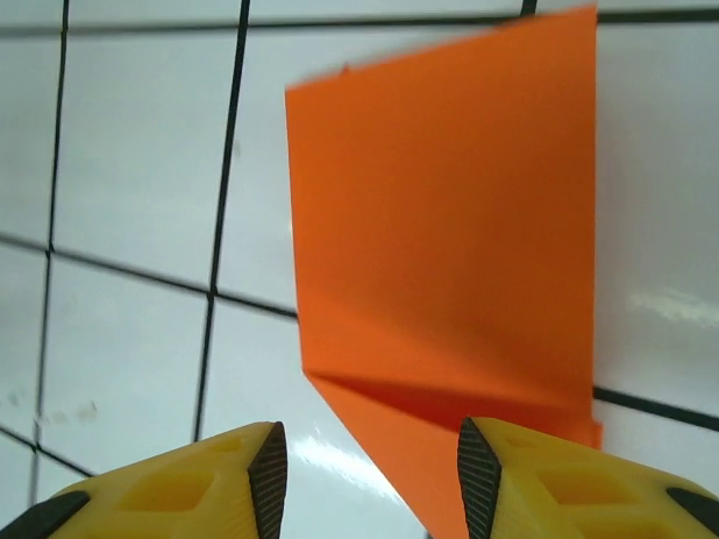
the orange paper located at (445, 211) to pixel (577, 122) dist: 0.037 meters
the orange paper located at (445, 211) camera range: 0.122 meters
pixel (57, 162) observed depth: 0.213 meters
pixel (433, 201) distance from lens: 0.124 meters
